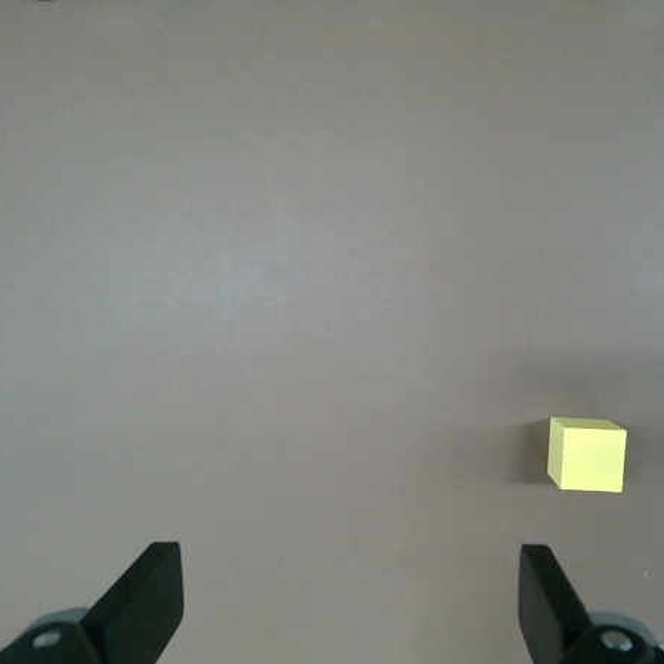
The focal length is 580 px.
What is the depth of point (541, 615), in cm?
12.9
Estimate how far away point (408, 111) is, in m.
0.607
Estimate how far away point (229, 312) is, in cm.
63.6
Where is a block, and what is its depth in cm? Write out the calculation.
Position in the image: (586, 447)
Edge pixels: (584, 490), (588, 419)
Span in the image = √((588 − 584)² + (490 − 419)²) = 71 px
Physical span ≈ 7.0 cm
Distance from the camera = focal length × physical span / span in the image = 580 × 7.0 / 71 = 57.2 cm
